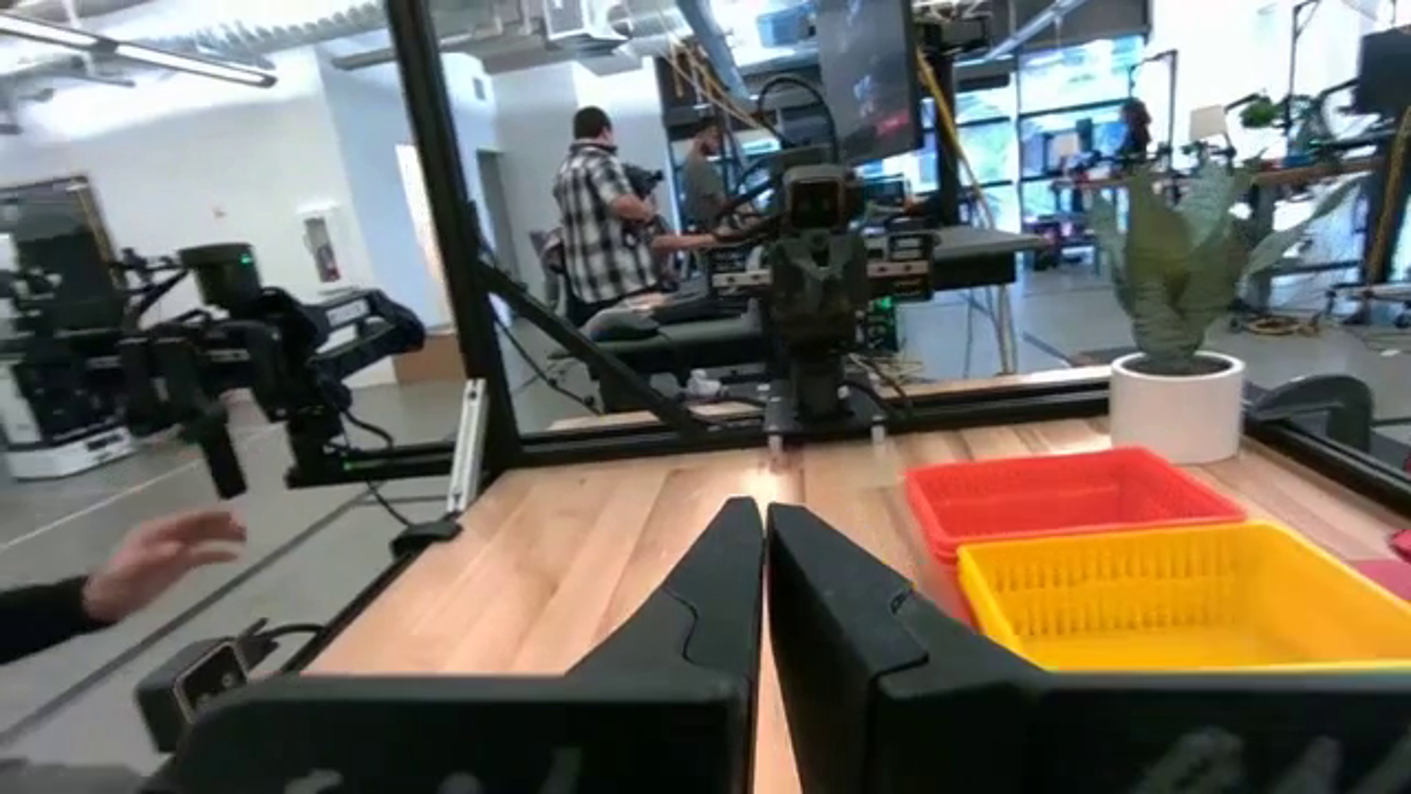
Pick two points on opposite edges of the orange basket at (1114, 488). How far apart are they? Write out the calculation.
Actual span ≈ 16.0 cm
Edge pixels: (917, 518), (1190, 478)
Span in pixels = √((1190 − 917)² + (518 − 478)²) = 276 px
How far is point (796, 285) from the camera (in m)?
0.57
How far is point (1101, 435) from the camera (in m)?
0.67
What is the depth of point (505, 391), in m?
0.80
